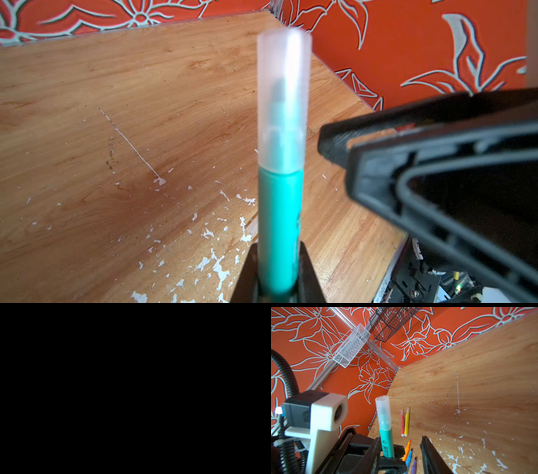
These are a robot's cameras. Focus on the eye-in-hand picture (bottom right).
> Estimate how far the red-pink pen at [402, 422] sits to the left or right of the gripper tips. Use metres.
Probably 0.008 meters to the right.
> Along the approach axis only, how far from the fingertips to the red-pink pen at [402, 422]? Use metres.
0.287 meters.
